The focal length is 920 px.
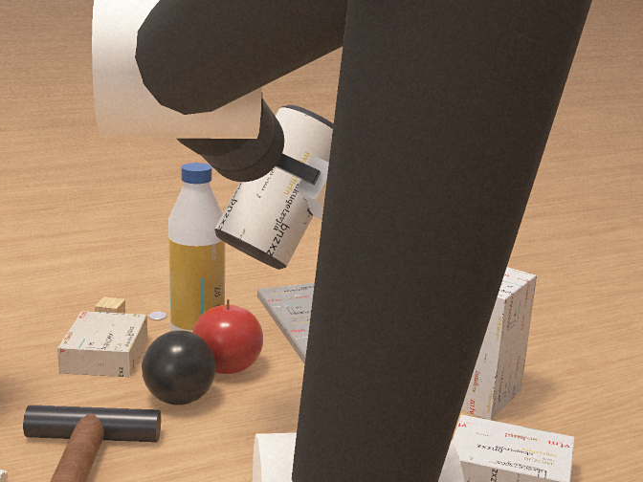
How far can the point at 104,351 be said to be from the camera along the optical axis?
0.86 m

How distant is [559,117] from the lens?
2.02m

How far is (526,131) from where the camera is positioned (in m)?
0.24

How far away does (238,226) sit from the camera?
71.8 centimetres

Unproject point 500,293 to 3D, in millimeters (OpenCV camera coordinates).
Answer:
(155, 45, 794)

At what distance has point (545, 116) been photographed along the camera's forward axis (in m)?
0.24

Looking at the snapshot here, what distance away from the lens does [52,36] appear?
2810 mm

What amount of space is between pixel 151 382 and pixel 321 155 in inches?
9.97

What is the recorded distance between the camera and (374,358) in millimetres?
295

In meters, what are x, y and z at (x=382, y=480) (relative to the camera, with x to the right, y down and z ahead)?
(0.023, 0.089, 0.340)

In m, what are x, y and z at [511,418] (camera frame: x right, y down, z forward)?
(0.172, 0.161, 0.832)

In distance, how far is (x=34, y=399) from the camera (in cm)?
82.6

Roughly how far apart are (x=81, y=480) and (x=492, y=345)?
361 mm

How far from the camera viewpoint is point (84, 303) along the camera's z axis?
1021 mm
